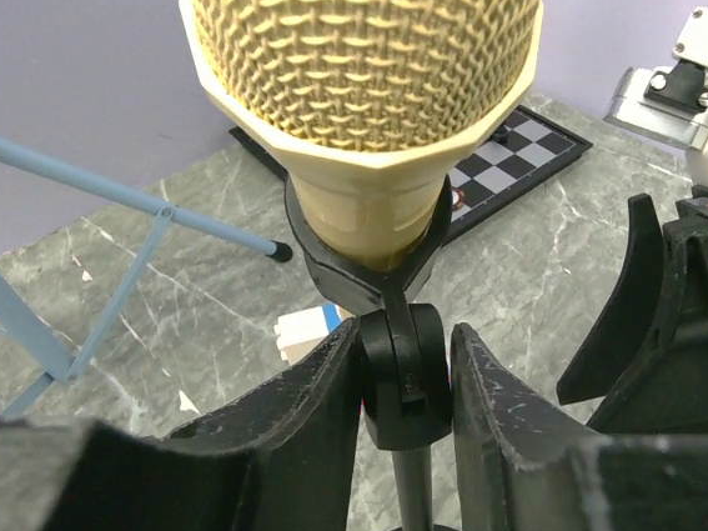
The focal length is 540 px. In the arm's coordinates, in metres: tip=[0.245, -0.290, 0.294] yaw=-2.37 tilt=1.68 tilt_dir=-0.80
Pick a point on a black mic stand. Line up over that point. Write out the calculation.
Black mic stand: at (403, 377)
Where the gripper would land: (408, 331)
Error right in the image: about 0.000 m
Error up in the image: about -0.021 m
Image right, in the arm's axes = (cos(yaw), sin(yaw)) = (cos(-2.37), sin(-2.37)) = (-0.717, -0.697)
Image up, in the arm's axes = (-sin(yaw), cos(yaw)) = (0.697, -0.717)
Move = error right * image right + error up * image up = 0.000 * (-0.717, -0.697) + (-0.021) * (0.697, -0.717) = (-0.015, 0.015) m
New position = tip + move = (0.245, -0.290) + (-0.015, 0.015) = (0.230, -0.275) m
Length of the move = sqrt((-0.015)^2 + 0.015^2) = 0.021 m
Lined up before moving (within 0.02 m)? 0.021 >= 0.02, so no
